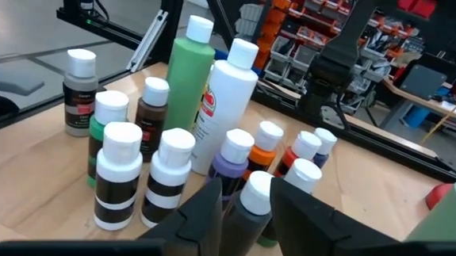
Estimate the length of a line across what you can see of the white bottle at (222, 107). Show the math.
Real size ≈ 16.4 cm
Edges: (200, 174), (245, 41)
Apparent size = √((245 - 200)² + (174 - 41)²) = 140 px
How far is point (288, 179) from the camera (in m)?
0.236
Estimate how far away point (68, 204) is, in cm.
23.8
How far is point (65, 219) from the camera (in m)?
0.225
